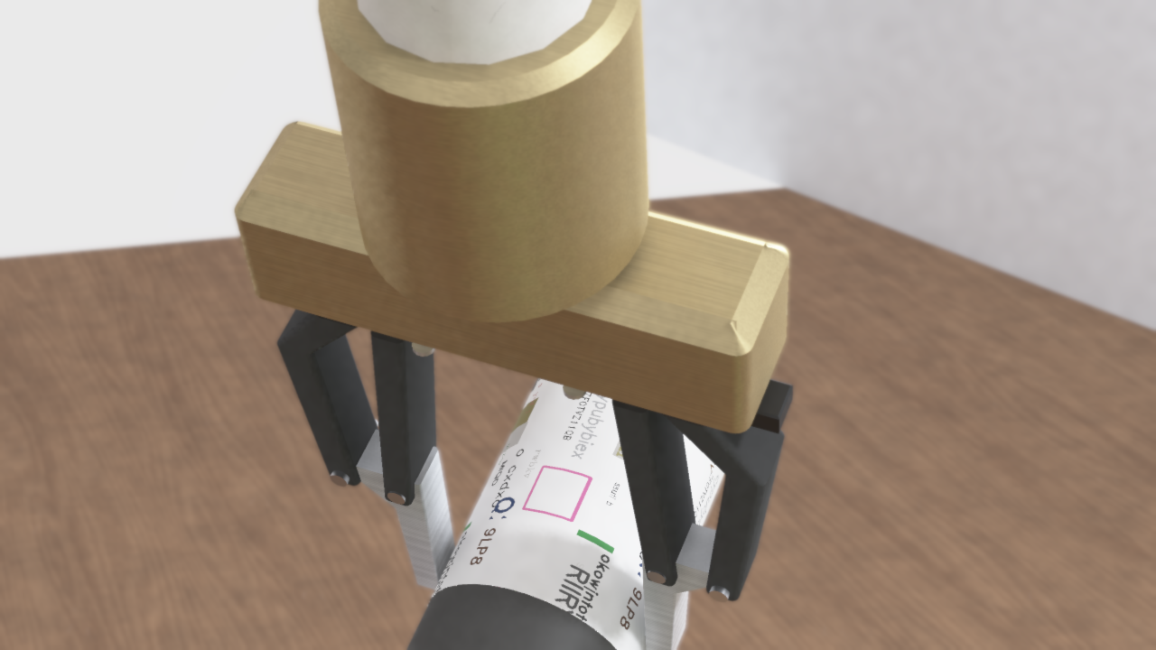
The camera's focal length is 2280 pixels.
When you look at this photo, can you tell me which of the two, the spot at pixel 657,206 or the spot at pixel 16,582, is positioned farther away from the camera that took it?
The spot at pixel 657,206.
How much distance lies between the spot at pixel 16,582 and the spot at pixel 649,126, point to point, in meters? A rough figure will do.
2.4 m.
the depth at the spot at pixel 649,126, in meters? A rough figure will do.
5.1 m.
